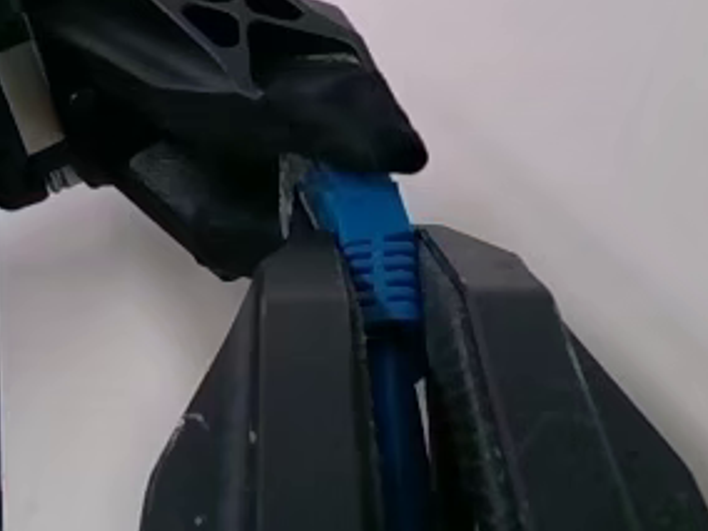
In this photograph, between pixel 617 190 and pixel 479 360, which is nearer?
pixel 479 360

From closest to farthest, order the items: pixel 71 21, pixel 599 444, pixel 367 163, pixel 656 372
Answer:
1. pixel 599 444
2. pixel 367 163
3. pixel 71 21
4. pixel 656 372

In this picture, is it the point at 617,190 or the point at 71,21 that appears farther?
the point at 617,190

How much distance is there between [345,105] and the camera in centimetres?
10.2

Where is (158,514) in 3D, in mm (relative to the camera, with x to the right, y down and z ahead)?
(-13, 16, 65)

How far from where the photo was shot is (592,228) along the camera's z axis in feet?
0.779

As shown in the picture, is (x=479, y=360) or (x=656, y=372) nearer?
(x=479, y=360)

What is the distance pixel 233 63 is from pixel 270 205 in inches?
0.95

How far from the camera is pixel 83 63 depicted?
0.140m

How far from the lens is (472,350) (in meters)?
0.074

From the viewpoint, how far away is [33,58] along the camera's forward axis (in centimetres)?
15.2

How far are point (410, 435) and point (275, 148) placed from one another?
4.1 centimetres

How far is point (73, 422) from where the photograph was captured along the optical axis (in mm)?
271

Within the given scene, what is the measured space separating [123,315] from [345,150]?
0.203m

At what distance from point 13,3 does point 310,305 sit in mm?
96

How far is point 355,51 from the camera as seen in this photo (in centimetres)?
11.2

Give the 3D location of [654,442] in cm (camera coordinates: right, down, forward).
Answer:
(2.0, 1.2, 6.9)

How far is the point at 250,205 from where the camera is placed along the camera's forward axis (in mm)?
131

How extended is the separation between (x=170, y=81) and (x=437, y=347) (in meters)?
0.054

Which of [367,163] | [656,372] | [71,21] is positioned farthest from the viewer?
[656,372]

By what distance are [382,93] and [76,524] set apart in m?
0.182

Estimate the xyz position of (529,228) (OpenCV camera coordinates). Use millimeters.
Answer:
(43, -9, 245)

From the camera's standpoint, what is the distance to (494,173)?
0.262 meters
